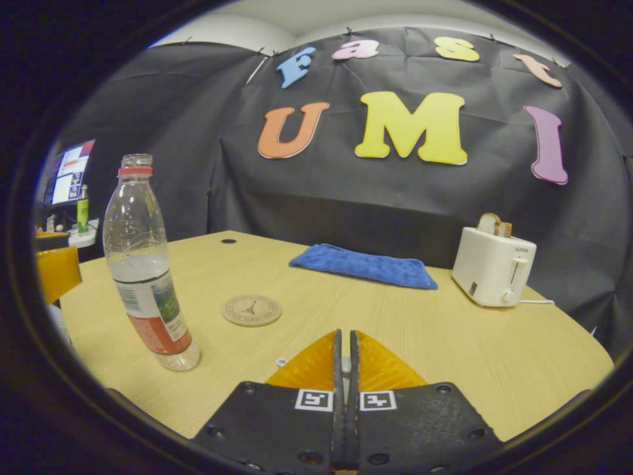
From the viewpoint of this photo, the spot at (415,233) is 0.58 metres away.
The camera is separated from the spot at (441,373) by 0.16 metres.
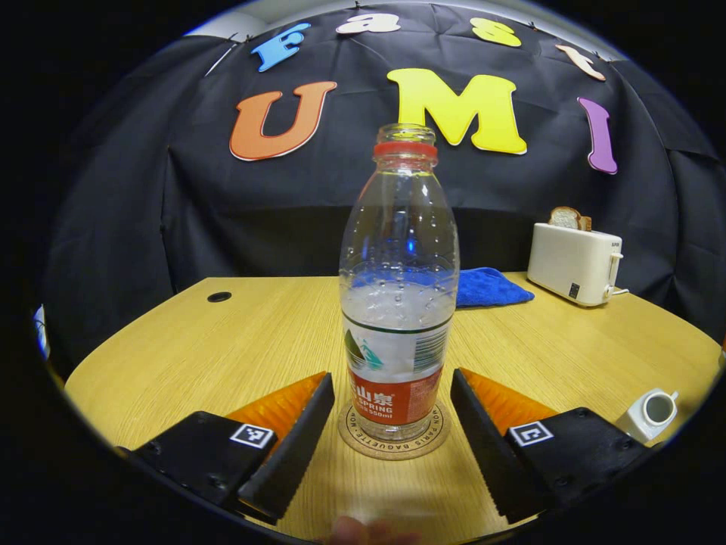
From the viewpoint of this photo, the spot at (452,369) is 0.22 metres away.
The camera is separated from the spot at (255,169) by 0.50 metres.
